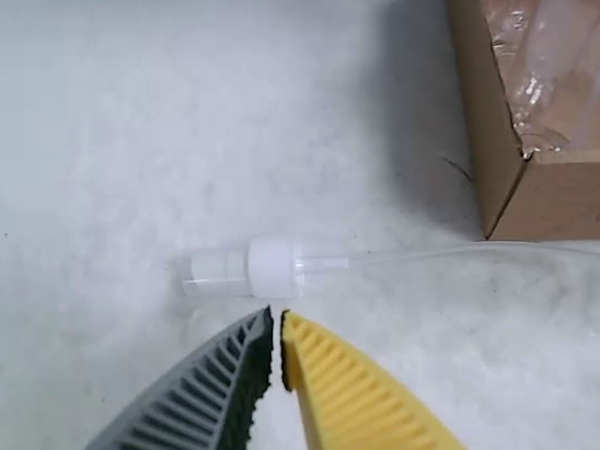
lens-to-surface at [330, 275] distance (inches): 7.4
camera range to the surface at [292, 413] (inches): 6.5
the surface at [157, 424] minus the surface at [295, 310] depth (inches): -3.7
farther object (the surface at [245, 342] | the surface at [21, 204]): surface at [21, 204]
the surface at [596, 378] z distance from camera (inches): 6.3
